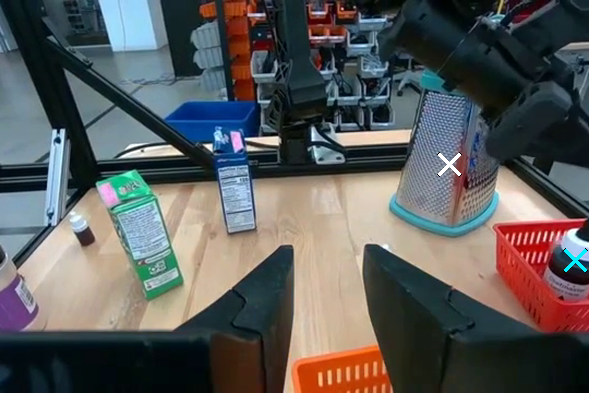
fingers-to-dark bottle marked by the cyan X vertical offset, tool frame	down: 9.5 cm
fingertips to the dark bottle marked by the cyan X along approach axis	15.8 cm
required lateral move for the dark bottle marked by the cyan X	right
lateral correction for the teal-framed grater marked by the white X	right
